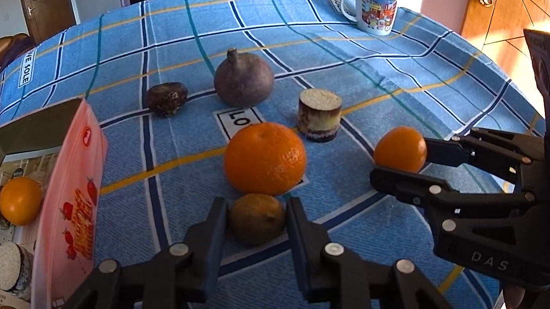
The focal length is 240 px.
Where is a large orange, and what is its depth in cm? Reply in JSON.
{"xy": [265, 158], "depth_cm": 12.4}
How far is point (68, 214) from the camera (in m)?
0.10
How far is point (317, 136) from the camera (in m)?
0.17
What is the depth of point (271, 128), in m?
0.14
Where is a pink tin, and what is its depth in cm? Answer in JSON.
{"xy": [68, 190], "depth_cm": 10.1}
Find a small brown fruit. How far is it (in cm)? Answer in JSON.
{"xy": [257, 227], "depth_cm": 10.9}
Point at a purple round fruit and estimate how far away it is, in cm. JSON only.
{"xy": [244, 78], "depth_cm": 17.7}
